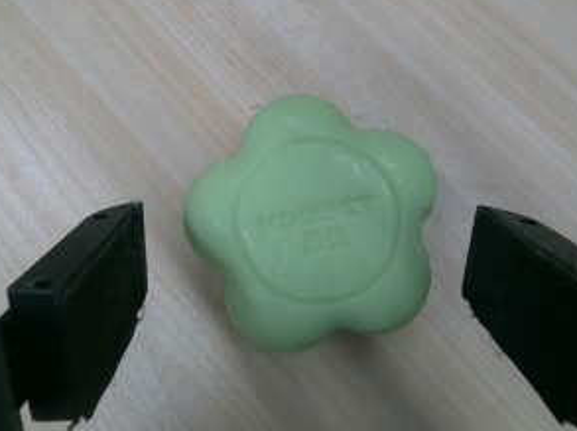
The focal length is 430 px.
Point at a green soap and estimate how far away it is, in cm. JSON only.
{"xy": [306, 211], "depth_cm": 10.2}
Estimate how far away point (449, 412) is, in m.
0.131
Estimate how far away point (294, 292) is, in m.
0.100
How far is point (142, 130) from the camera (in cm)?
14.1
